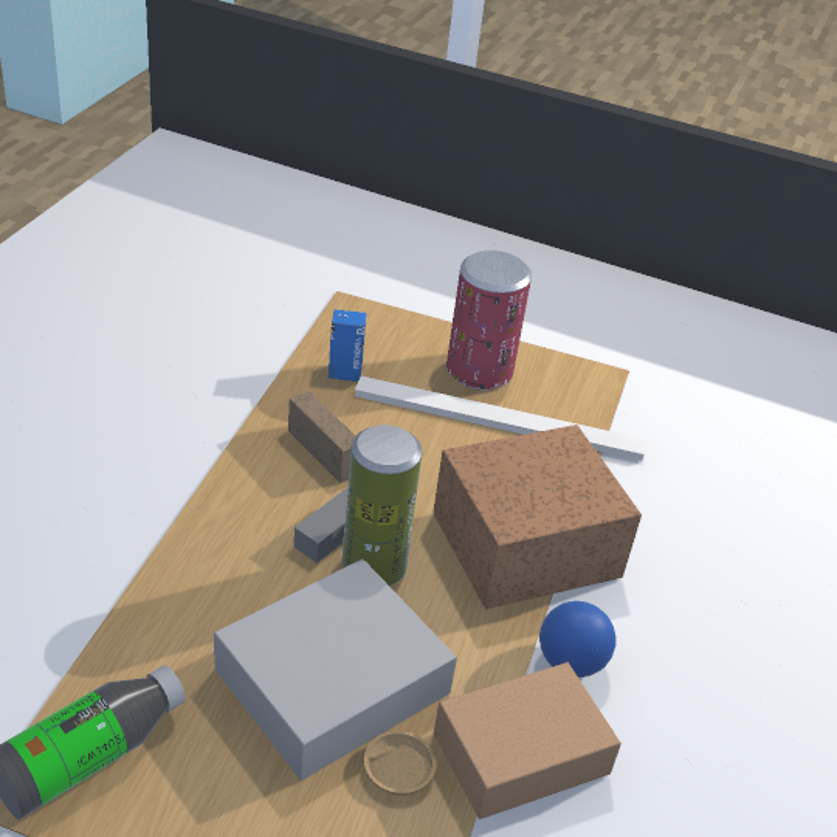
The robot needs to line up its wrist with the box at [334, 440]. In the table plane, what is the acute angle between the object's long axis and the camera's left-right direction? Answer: 52 degrees
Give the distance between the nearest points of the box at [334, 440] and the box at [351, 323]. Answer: 2.7 inches
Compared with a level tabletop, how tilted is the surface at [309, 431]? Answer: 89 degrees
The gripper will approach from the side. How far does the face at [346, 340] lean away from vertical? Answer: 0 degrees
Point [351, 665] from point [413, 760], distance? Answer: 3.1 inches
